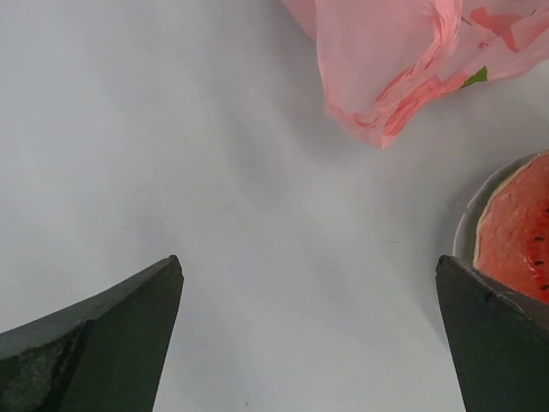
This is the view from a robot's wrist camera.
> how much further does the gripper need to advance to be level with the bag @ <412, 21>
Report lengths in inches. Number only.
4.3
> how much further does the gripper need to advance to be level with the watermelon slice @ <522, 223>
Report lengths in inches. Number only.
4.5
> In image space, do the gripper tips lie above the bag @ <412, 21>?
no
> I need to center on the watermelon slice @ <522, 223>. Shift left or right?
right
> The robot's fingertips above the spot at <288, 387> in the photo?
yes
